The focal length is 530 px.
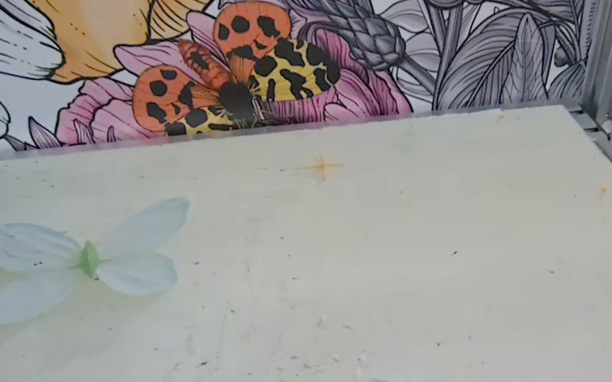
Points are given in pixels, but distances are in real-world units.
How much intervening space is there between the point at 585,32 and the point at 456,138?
15.8 centimetres

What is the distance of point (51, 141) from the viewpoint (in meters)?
0.470

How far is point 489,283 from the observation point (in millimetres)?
268

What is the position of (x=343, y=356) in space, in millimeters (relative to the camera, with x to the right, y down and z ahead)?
(18, 73, 247)

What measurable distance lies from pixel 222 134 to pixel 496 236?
0.818ft

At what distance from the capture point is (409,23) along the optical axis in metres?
0.425

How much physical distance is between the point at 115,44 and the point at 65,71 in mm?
40

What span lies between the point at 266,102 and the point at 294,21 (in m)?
0.063

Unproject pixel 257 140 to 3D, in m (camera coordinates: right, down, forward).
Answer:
(-0.029, -0.030, 0.412)

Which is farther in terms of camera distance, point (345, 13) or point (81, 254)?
point (345, 13)

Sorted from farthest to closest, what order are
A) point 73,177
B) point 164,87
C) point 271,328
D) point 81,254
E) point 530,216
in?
point 164,87, point 73,177, point 81,254, point 530,216, point 271,328

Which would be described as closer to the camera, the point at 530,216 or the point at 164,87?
the point at 530,216

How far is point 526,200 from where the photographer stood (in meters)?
0.320

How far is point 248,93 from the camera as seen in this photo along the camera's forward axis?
1.488 feet

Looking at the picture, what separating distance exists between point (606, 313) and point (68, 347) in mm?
263

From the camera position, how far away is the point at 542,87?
0.452 m

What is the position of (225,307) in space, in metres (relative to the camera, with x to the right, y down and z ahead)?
(-0.038, 0.057, 0.286)

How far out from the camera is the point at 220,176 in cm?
38.1

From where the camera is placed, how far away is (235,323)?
27.6 centimetres

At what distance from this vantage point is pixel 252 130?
0.466 meters

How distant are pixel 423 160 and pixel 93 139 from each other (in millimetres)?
252

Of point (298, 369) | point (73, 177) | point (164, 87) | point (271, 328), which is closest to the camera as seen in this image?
point (298, 369)
